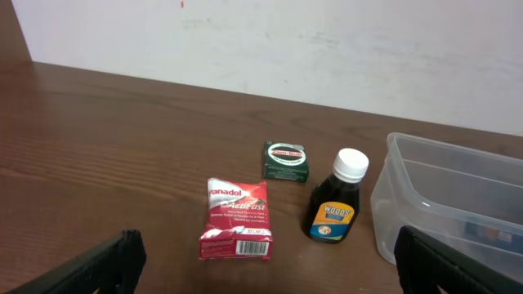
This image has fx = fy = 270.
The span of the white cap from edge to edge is 3 cm.
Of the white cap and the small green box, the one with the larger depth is the small green box.
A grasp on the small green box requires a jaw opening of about 6 cm.
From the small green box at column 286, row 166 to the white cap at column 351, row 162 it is 14 cm.
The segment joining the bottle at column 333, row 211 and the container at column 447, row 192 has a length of 21 cm.
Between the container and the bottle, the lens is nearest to the bottle.
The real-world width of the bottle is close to 5 cm.
